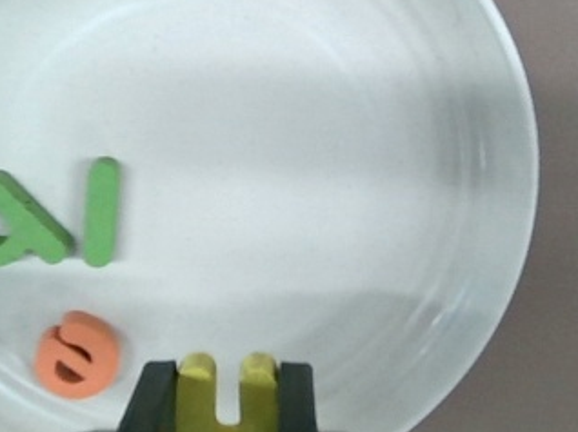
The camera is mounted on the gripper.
### From where this photo was taken, how far away is point [366, 173]? Report lengths in centimeters.
22.0

### the camera and point [417, 264] less than 9.9 centimeters apart? Answer yes or no.
No

### Where along the depth axis is point [251, 242], counting from the camera? Report lengths in centimeters.
22.3

### Tell me the distance between point [417, 264] and point [280, 187]. Report lengths in centimeters.
5.1

